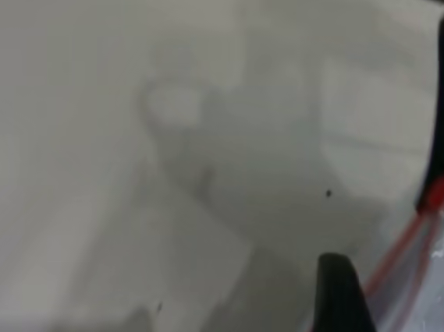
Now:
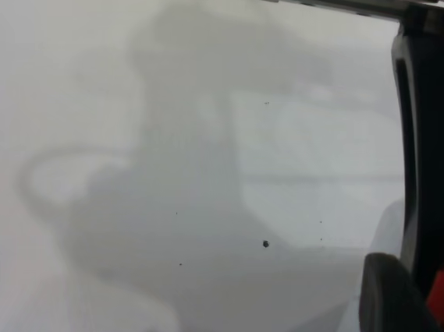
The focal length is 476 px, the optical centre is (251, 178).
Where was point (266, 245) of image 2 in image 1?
[328, 194]
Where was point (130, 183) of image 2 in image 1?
[220, 117]
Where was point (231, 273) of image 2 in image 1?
[296, 209]
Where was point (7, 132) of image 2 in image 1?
[126, 57]
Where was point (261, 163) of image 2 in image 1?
[336, 120]
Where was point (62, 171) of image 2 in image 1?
[166, 97]
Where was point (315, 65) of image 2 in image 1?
[399, 40]
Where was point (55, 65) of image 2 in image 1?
[170, 7]
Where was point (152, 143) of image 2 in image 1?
[242, 86]
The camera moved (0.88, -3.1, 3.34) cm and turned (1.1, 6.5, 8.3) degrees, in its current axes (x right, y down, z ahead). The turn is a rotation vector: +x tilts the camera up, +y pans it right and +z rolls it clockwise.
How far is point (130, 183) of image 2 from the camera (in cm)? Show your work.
Match in image 1: (220, 117)
Lens distortion: small
With the camera's turn undone = (220, 117) rotated by (-1.1, -6.5, -8.3) degrees = (157, 135)
Shift in y = 135 - 183 = -48 px
Pixels from centre = 135 - 178 = -43 px
Depth = (focal length · move down - pixels from centre · move ahead) / shift = (476 · (-3.1) - (-43) · 3.34) / (-48) = (-1475.6 - (-143.62)) / (-48) = -1331.98 / (-48) = 27.7 cm
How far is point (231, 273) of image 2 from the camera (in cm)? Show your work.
Match in image 1: (296, 209)
Lens distortion: small
With the camera's turn undone = (296, 209) rotated by (-1.1, -6.5, -8.3) degrees = (247, 215)
Shift in y = 215 - 273 = -58 px
Pixels from centre = 215 - 178 = 37 px
Depth = (focal length · move down - pixels from centre · move ahead) / shift = (476 · (-3.1) - 37 · 3.34) / (-58) = (-1475.6 - 123.58) / (-58) = -1599.18 / (-58) = 27.6 cm
